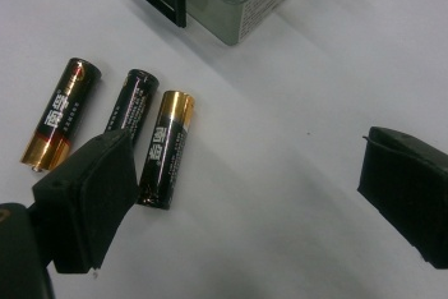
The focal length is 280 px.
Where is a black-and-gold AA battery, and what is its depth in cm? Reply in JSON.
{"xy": [49, 147], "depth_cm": 10.9}
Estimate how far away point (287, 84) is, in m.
0.13
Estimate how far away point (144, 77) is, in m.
0.12
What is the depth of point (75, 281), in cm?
10.6
